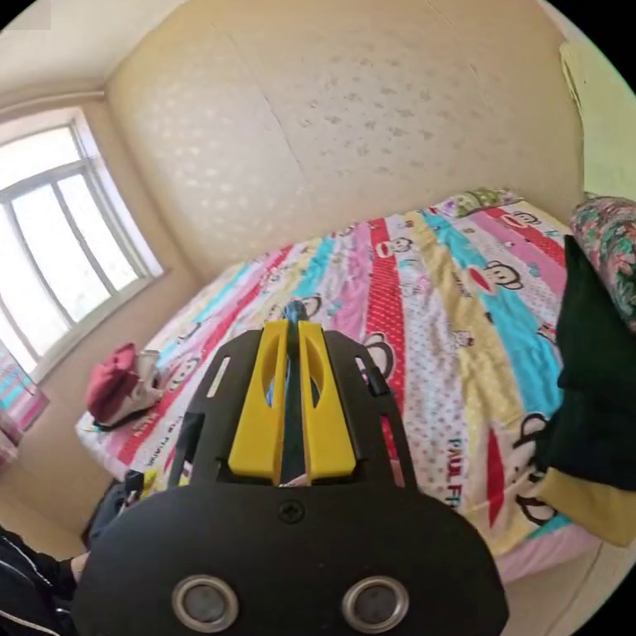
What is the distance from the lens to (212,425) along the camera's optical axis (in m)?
0.063

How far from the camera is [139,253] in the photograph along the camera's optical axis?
1.781m

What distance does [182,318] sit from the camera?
4.530 ft

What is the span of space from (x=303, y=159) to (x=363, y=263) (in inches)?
38.41

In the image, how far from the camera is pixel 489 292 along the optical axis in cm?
58.9

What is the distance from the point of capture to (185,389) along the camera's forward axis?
2.351 ft

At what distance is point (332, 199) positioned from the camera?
1.580 meters

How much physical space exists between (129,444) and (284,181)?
1.798 metres

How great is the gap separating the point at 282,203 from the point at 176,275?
123.2 centimetres

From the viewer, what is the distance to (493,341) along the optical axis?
464 mm

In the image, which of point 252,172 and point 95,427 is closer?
point 95,427

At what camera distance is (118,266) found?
1651 mm

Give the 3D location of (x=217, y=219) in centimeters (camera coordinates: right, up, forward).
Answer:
(-86.6, 87.8, 183.7)

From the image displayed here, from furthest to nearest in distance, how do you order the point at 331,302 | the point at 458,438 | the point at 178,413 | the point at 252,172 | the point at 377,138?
the point at 252,172 > the point at 377,138 > the point at 331,302 > the point at 178,413 > the point at 458,438

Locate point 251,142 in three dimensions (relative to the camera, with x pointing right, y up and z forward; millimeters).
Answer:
(-454, 1307, 1411)

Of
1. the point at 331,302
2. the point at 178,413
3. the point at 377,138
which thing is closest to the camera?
the point at 178,413

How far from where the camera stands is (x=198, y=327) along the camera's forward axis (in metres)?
1.167

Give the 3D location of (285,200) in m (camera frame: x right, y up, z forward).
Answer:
(-0.231, 0.895, 1.649)

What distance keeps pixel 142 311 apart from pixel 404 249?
6.473ft

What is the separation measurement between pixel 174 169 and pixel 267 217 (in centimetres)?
100.7

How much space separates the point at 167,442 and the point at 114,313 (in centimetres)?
149.3

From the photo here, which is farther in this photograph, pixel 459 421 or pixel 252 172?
pixel 252 172
